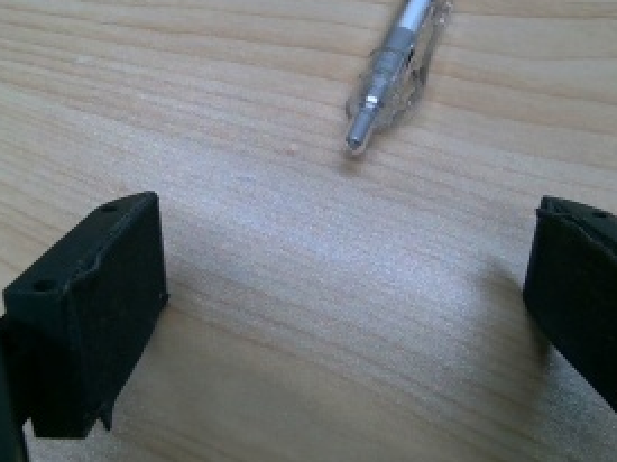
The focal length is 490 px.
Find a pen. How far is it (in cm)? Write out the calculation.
Pixel: (387, 95)
Endpoints: (387, 35), (429, 56)
Size in the image = √((429 − 387)² + (56 − 35)²) = 47 px
Real size ≈ 1.2 cm
Depth = focal length × real size ÷ size in the image = 490 × 1.2 ÷ 47 = 12.5 cm
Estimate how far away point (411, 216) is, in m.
0.110
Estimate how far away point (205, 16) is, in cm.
13.9
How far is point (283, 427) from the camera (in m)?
0.090
